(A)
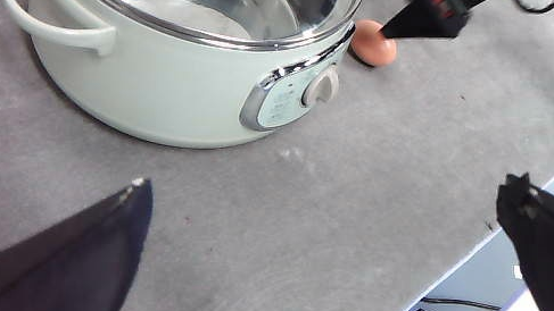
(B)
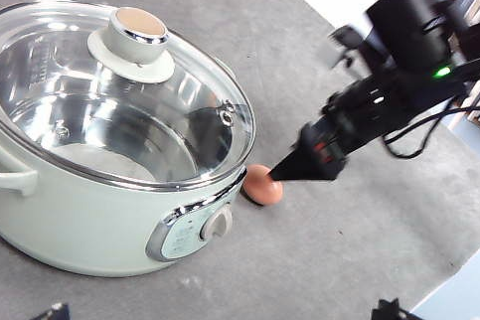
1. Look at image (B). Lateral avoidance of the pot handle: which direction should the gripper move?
right
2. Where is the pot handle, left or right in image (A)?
left
